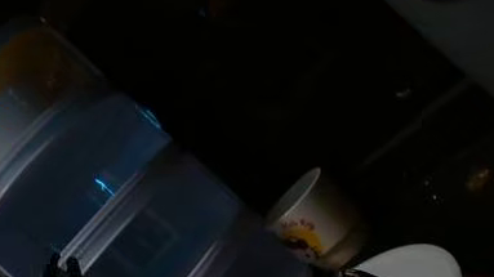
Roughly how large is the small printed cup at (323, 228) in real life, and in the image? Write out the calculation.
True size ≈ 9.6 cm
Edge pixels: (287, 192), (352, 257)
Size in pixels = √((352 − 287)² + (257 − 192)²) = 92 px
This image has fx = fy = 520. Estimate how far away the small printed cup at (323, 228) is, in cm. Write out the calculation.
Depth = focal length × true size ÷ size in pixels = 520 × 9.6 ÷ 92 = 54.3 cm
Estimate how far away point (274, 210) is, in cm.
56.2
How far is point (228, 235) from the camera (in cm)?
50.3
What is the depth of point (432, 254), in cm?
28.1
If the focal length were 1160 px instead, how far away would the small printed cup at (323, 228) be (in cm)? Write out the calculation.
Depth = focal length × true size ÷ size in pixels = 1160 × 9.6 ÷ 92 = 121.0 cm
